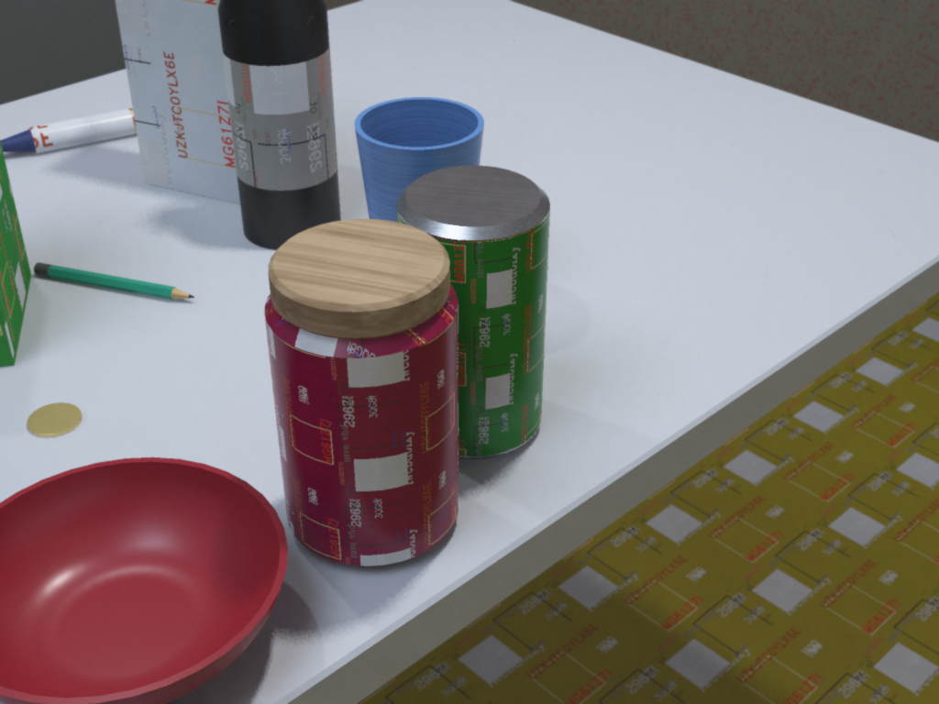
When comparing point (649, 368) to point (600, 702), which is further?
point (600, 702)

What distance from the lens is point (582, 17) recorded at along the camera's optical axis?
323.4 cm

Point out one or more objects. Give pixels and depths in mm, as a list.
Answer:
- pencil [109,281]: 694 mm
- bowl [132,580]: 501 mm

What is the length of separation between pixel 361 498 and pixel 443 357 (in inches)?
2.60

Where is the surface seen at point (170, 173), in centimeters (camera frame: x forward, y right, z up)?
(79.4, -19.3, 11.5)

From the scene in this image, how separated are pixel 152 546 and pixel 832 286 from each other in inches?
15.95

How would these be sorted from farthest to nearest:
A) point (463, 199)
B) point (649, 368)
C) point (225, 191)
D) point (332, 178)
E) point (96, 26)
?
point (96, 26)
point (225, 191)
point (332, 178)
point (649, 368)
point (463, 199)

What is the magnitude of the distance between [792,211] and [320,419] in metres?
0.42

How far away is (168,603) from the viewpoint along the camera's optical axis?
490 mm

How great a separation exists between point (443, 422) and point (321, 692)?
0.11m

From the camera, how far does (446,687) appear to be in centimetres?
157.1

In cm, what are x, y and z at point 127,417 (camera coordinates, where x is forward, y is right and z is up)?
(59.8, -16.6, -3.2)

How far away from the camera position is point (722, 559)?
176.3 centimetres

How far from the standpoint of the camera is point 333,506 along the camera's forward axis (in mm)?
489

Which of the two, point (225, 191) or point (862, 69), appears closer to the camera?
point (225, 191)

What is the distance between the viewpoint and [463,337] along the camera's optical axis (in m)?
0.53

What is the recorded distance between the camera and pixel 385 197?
24.73 inches

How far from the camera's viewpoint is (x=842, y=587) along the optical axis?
5.637ft
